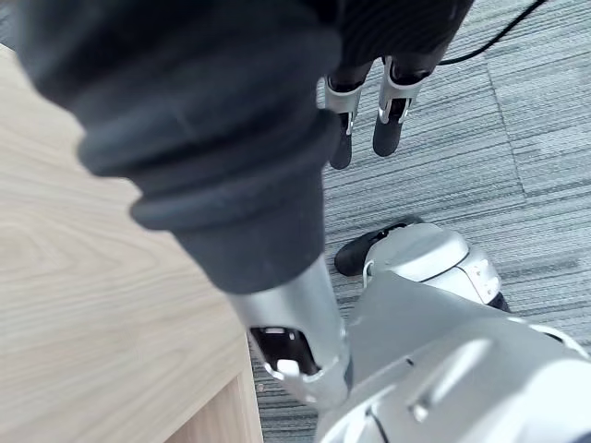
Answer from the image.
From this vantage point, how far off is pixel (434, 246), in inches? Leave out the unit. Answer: 11.1
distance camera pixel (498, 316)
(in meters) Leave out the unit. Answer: 0.134
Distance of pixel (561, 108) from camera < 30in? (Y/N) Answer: Y.
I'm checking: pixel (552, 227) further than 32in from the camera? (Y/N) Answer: N.
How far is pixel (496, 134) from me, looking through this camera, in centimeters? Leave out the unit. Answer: 49.9
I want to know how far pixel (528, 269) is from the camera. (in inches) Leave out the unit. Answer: 19.2
